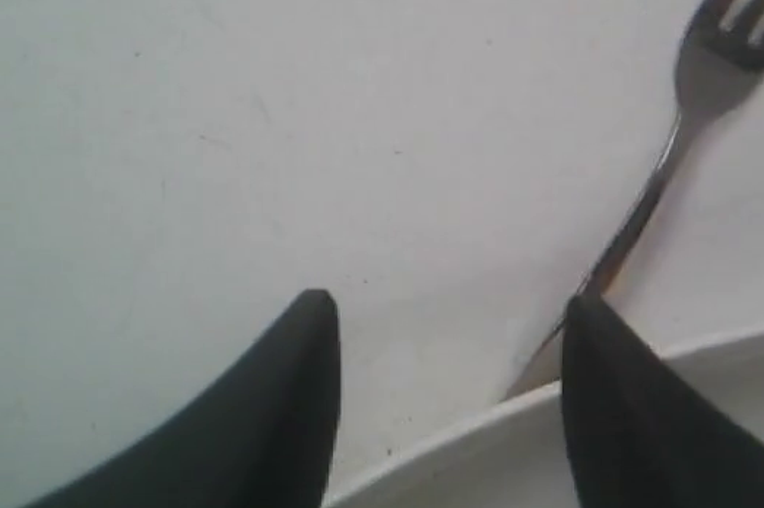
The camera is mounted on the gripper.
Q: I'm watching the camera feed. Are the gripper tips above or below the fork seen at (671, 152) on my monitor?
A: below
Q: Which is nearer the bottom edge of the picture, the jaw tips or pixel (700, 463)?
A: pixel (700, 463)
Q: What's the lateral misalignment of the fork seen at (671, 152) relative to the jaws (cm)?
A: 5.2 cm right
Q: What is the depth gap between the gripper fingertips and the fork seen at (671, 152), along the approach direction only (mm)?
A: 62 mm
